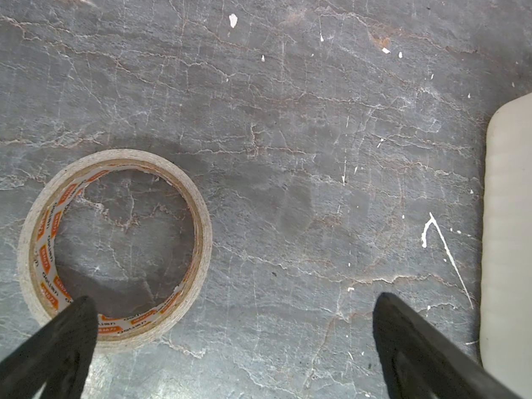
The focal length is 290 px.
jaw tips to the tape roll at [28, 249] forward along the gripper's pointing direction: 4 cm
